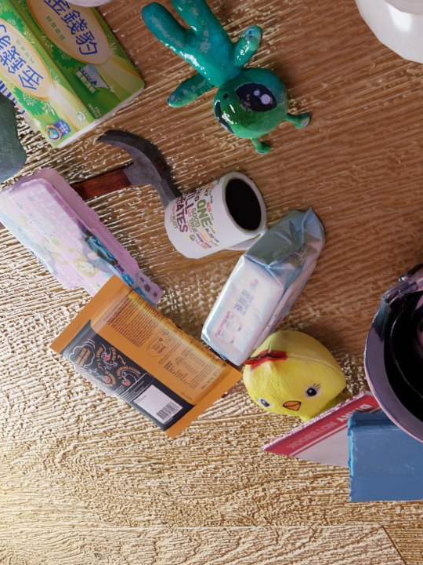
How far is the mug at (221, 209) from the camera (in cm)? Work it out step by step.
Opposite edges: (170, 242), (263, 198)
Real size: about 11.7 cm
Apparent size = sqrt((263 - 170)^2 + (242 - 198)^2) = 103 px
Focal length: about 720 px
Depth = focal length * real size / apparent size = 720 * 11.7 / 103 = 81.8 cm
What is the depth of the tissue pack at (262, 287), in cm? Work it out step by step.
Opposite edges: (312, 209), (220, 355)
Real size: about 19.8 cm
Apparent size = sqrt((312 - 220)^2 + (355 - 209)^2) = 173 px
Depth = focal length * real size / apparent size = 720 * 19.8 / 173 = 82.4 cm
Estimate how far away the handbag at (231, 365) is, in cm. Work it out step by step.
Opposite edges: (209, 345), (223, 398)
Real size: about 7.6 cm
Apparent size = sqrt((223 - 209)^2 + (398 - 345)^2) = 55 px
Depth = focal length * real size / apparent size = 720 * 7.6 / 55 = 99.5 cm
